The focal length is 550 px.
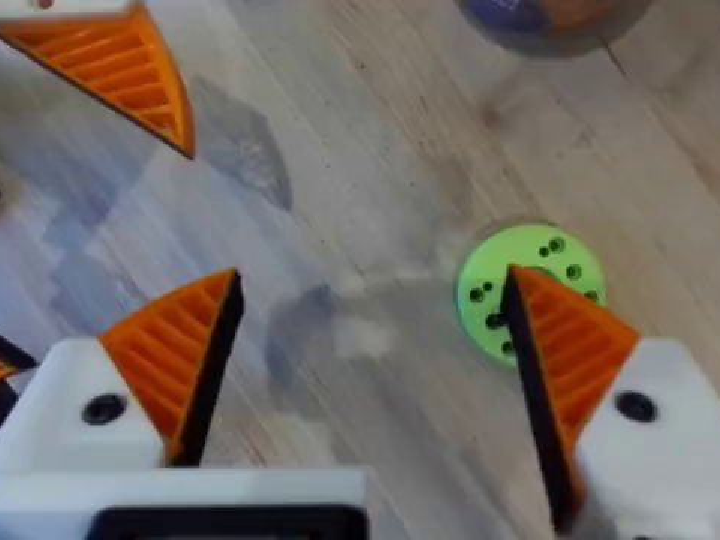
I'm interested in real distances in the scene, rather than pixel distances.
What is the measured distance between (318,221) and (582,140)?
177mm

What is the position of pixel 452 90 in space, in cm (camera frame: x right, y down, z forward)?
(6.0, -11.6, 35.3)

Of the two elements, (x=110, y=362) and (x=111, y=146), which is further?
(x=111, y=146)

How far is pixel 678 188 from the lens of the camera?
0.348 meters

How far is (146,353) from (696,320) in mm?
334

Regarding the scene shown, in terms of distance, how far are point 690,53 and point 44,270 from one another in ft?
1.458

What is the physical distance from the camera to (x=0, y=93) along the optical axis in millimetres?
368

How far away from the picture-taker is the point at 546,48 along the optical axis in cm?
35.0

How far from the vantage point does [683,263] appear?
349mm

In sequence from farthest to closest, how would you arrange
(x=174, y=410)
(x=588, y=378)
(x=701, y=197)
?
(x=701, y=197) > (x=174, y=410) > (x=588, y=378)

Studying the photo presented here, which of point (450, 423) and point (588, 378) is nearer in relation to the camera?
point (588, 378)

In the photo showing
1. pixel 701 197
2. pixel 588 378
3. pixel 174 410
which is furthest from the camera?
pixel 701 197

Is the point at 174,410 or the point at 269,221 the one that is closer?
the point at 174,410

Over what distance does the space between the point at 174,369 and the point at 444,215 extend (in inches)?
9.14

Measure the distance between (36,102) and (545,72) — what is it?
0.336 meters

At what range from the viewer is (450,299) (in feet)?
1.169

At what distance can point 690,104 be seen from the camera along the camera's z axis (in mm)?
346

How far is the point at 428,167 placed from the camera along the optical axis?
1.165ft

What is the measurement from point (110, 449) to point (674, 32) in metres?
0.388

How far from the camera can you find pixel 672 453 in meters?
0.087

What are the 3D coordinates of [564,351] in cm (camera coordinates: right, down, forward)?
(4.2, 1.7, 11.3)

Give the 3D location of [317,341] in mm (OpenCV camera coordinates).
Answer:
(-28, 47, 361)

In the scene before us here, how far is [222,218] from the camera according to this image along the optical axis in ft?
1.189
